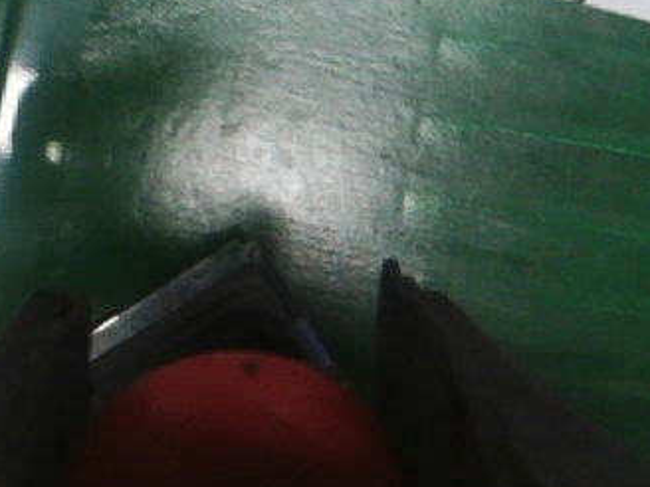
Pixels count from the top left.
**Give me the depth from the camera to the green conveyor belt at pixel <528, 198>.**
189 mm

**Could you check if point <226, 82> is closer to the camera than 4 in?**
no

